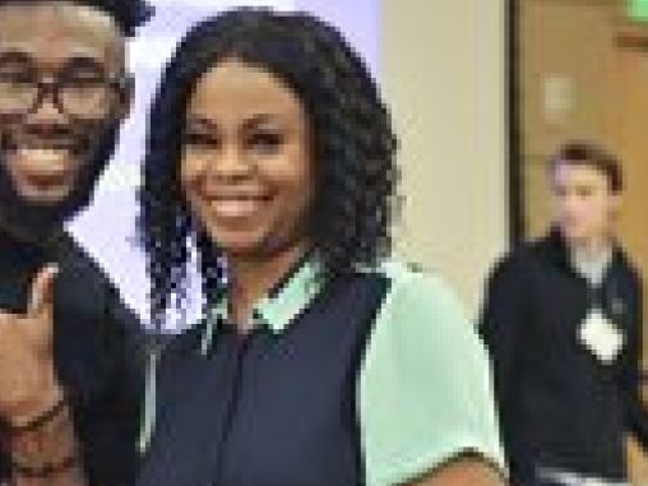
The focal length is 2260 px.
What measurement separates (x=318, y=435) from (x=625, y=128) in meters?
6.27

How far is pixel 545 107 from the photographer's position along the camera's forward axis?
292 inches

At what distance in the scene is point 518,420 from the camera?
5.80 meters

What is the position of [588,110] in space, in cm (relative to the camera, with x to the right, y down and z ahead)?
(87, -43, 752)

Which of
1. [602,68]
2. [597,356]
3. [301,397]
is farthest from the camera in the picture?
[602,68]

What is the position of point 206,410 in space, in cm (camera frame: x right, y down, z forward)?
(-9, 13, 169)

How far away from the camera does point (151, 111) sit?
1776 millimetres

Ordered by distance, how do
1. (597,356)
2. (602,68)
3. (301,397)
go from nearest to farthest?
1. (301,397)
2. (597,356)
3. (602,68)

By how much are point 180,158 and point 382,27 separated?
16.2 ft

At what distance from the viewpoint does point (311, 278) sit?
1693mm

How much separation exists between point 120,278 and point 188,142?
16.1 inches

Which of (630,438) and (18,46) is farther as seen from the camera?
(630,438)

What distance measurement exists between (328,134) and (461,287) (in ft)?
17.1

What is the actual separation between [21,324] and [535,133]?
573cm

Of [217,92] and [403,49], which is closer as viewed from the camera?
[217,92]

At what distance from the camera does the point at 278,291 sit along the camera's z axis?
171 cm

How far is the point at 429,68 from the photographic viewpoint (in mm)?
6804

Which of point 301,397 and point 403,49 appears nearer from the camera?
point 301,397

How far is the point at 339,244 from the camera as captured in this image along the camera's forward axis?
168 centimetres

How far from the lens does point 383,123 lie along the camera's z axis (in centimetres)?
172

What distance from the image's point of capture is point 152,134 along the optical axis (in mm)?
1766

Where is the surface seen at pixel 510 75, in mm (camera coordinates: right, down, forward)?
(572, -512, 7026)

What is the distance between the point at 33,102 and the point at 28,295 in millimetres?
158
